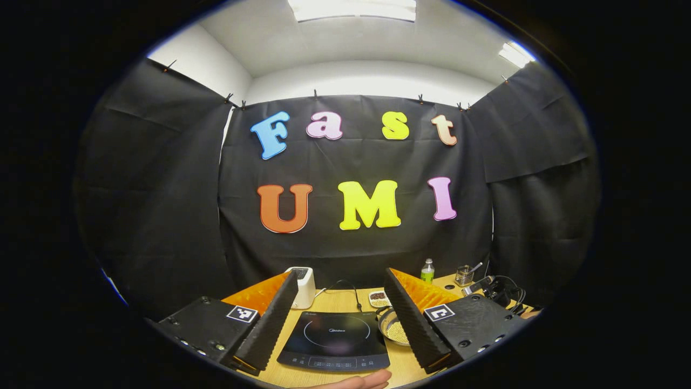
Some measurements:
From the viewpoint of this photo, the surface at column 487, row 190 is 34 inches away.
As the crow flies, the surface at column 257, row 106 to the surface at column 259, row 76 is 28 inches.
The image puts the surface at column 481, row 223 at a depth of 33 inches.
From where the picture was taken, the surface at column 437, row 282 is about 27 inches away.
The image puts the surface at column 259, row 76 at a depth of 48 inches.
